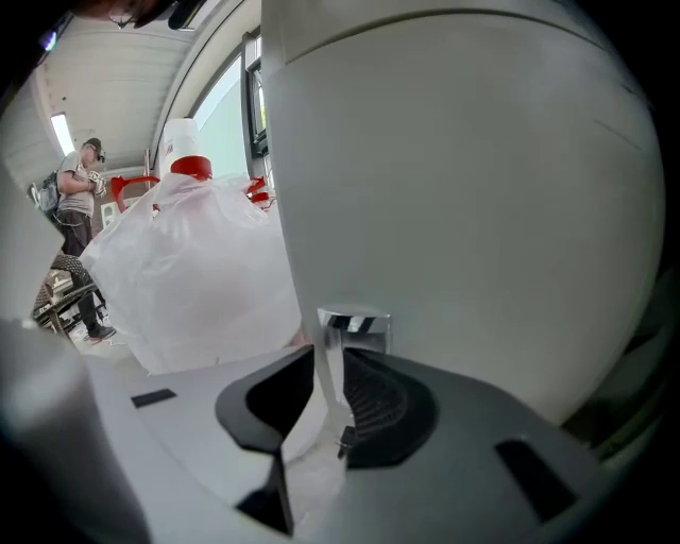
**Question:** Which is further into the scene, the point at (219, 160) or the point at (437, 203)?
**Answer:** point at (219, 160)

**Question:** how far between the point at (394, 264) and the point at (219, 160)
(in m)
**Answer:** 2.083

**Question:** What is the depth value of the point at (325, 304), in m?
**Answer:** 0.107

**Question:** Find the depth of the point at (469, 228). (in m)
**Answer:** 0.068

